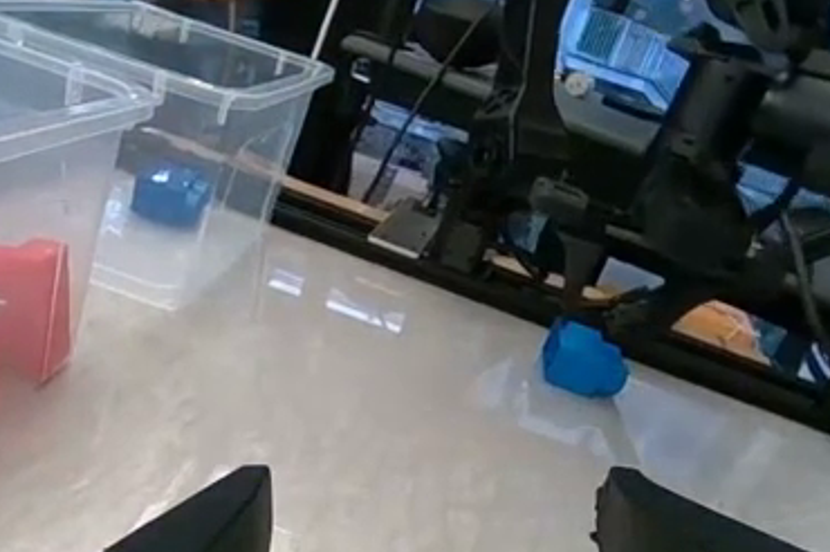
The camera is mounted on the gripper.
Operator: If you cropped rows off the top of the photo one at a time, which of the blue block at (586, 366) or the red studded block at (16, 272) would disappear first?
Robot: the red studded block
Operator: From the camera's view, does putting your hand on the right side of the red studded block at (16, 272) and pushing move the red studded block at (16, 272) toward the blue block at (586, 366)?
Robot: no
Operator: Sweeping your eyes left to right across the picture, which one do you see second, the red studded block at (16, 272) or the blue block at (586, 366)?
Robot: the blue block
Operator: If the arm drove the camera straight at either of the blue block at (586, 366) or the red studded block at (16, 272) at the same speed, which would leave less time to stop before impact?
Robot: the red studded block
